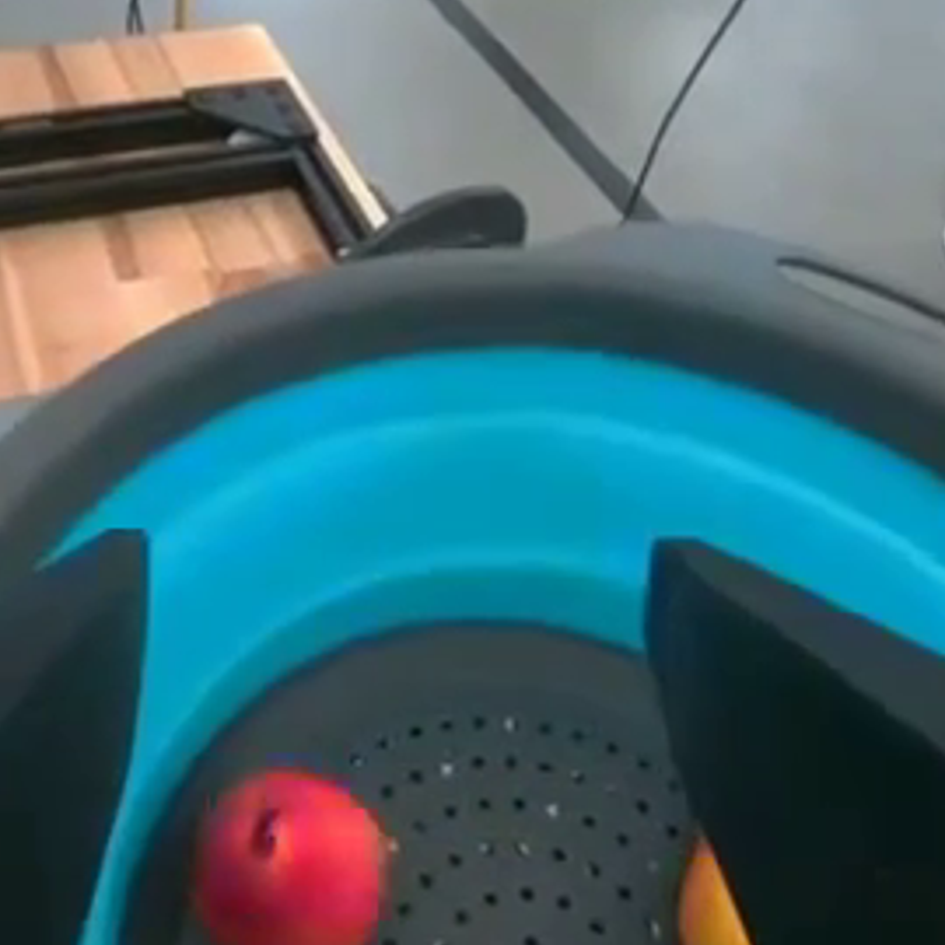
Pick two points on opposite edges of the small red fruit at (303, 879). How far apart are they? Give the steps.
Real span ≈ 3.1 cm
Edge pixels: (193, 867), (381, 889)
Apparent span = sqrt((381 - 193)^2 + (889 - 867)^2) = 189 px
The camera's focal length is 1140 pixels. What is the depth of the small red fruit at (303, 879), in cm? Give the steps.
Depth = focal length * real span / apparent span = 1140 * 3.1 / 189 = 18.7 cm
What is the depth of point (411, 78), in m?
2.414
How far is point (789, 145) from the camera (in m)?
2.335
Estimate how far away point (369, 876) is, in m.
0.185
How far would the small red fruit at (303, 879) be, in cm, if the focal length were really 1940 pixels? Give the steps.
Depth = focal length * real span / apparent span = 1940 * 3.1 / 189 = 31.8 cm
